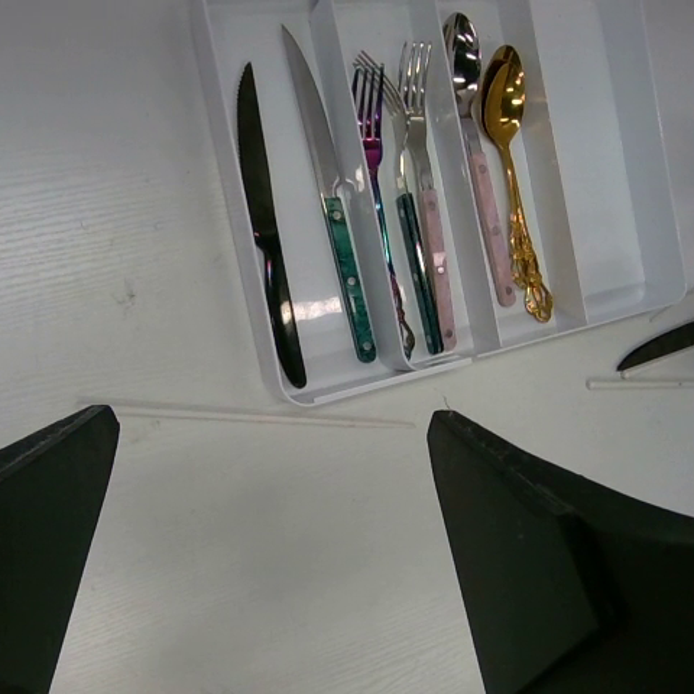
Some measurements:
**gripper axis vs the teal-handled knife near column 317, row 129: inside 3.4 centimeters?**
No.

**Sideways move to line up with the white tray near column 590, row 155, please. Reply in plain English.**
Probably 24.7 centimeters right.

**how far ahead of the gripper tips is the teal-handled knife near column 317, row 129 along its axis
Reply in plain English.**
28.0 centimeters forward.

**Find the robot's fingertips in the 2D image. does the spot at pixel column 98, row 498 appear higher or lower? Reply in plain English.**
The spot at pixel column 98, row 498 is lower in the 2D image.

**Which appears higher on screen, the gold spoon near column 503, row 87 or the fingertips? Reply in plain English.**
In the picture, the gold spoon near column 503, row 87 appears higher than the fingertips.

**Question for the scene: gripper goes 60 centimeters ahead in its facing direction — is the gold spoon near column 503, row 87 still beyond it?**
No.

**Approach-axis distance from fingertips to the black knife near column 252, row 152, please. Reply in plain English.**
Something like 25.6 centimeters.

